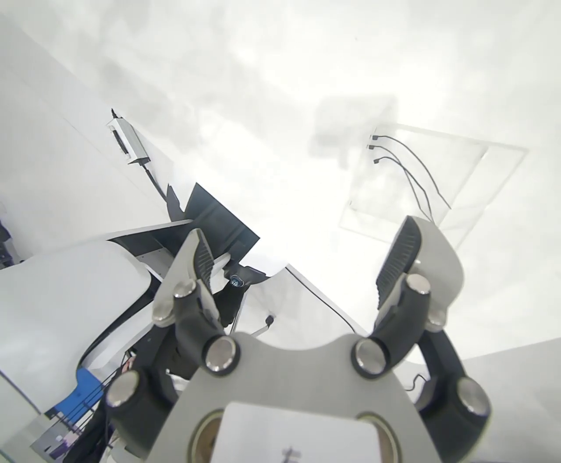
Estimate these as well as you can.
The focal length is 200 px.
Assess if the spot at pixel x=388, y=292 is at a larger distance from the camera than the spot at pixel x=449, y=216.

no

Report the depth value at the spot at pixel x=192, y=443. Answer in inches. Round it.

approx. 2 in

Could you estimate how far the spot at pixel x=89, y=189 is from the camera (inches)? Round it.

approx. 68 in

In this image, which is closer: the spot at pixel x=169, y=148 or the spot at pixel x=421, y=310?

the spot at pixel x=421, y=310

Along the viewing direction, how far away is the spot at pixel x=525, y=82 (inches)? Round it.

approx. 5 in

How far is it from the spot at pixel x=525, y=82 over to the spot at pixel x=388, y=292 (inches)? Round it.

approx. 7 in

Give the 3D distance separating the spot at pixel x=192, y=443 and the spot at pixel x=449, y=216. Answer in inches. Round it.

approx. 9 in

